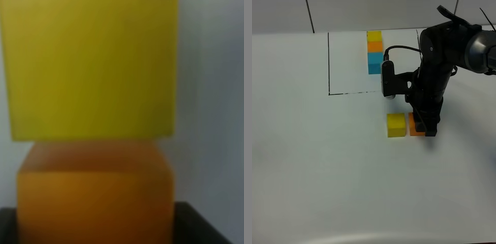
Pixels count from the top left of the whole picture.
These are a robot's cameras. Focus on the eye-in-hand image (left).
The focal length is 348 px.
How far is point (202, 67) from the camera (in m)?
0.121
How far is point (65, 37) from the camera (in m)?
0.083
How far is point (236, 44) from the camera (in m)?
0.120
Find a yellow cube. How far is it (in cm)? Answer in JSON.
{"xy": [88, 49], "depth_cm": 8.4}
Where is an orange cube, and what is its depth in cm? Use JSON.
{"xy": [95, 228], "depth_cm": 9.3}
